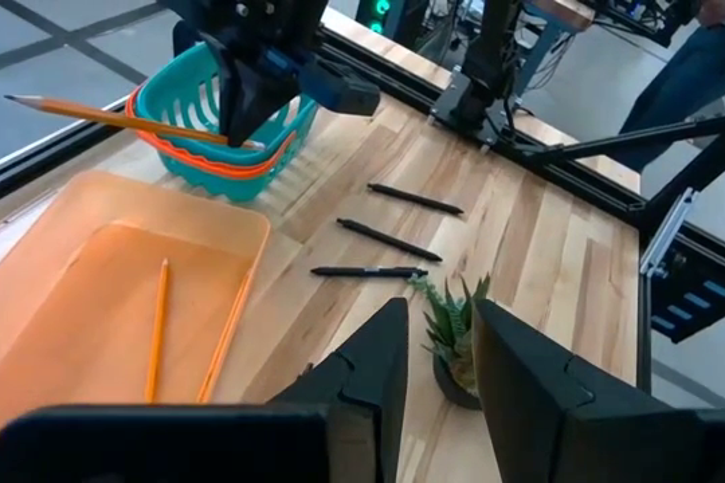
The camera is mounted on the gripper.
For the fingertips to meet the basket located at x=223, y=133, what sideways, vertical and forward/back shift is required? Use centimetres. left 15.7 / up 2.1 / forward 25.7
